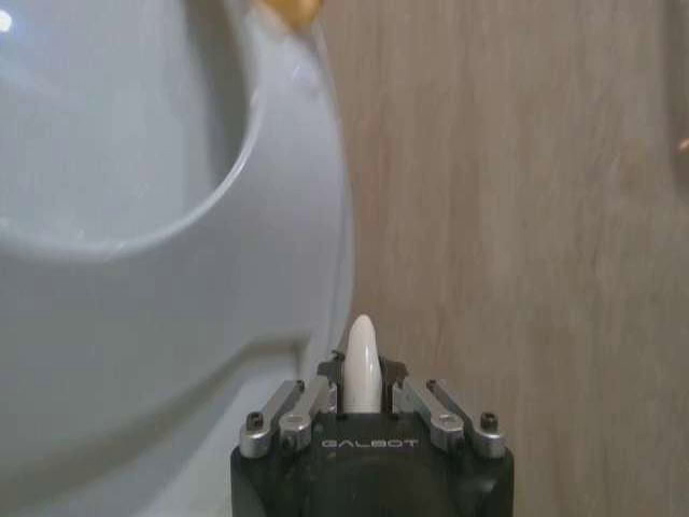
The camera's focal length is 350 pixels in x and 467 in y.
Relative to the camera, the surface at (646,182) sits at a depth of 38.7cm.
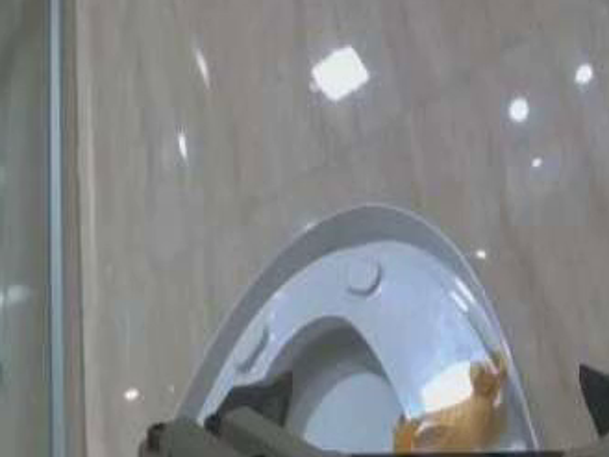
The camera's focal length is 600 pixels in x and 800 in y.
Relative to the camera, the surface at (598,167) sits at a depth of 71.8cm.
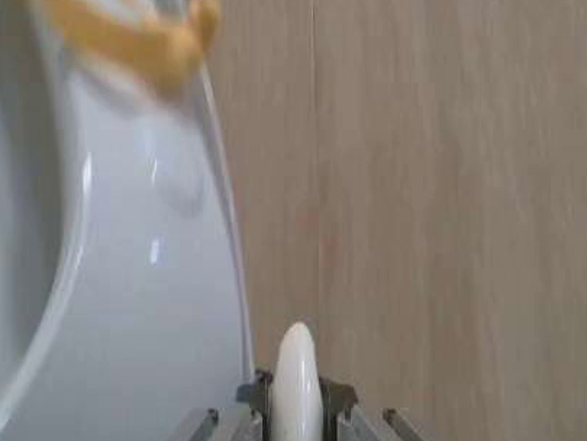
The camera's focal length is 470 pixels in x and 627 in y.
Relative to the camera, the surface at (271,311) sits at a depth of 53.7cm.
